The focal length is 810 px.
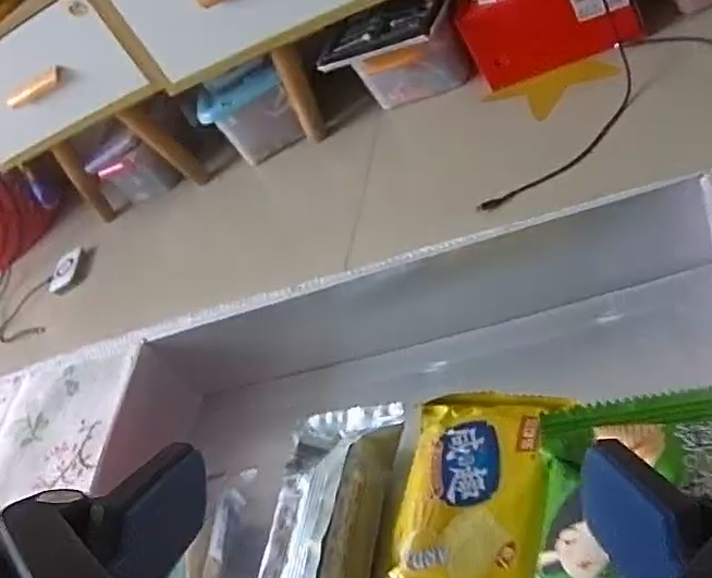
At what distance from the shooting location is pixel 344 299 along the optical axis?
327 mm

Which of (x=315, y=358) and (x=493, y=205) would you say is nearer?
(x=315, y=358)

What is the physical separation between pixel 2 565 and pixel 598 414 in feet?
0.621

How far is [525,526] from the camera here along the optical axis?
9.13 inches

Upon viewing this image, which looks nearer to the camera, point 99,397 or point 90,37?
point 99,397

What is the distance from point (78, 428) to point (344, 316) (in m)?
0.182

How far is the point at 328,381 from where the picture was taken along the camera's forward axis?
34.5cm

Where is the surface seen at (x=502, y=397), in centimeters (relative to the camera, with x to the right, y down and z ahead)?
(4.9, 3.7, 27.2)

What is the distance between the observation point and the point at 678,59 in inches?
35.54

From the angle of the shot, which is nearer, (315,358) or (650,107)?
(315,358)

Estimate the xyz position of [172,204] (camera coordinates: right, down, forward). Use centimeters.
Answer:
(-30.4, -13.9, 131.8)

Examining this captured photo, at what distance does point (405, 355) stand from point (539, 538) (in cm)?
12.1

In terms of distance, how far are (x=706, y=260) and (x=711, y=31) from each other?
29.80 inches

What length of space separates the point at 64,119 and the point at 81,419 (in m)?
0.906

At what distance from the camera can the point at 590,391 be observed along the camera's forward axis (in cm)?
28.0

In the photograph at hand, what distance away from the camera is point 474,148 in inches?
39.31

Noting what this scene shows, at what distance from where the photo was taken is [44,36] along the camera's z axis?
1.093 meters

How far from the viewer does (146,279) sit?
120.3 centimetres

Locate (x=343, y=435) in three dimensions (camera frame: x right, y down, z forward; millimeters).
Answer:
(-5, 53, 293)

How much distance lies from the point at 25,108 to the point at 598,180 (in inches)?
34.67

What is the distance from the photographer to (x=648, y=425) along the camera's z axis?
0.732ft

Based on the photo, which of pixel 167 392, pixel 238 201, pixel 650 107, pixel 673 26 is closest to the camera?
pixel 167 392

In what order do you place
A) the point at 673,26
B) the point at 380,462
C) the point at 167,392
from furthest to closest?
the point at 673,26, the point at 167,392, the point at 380,462
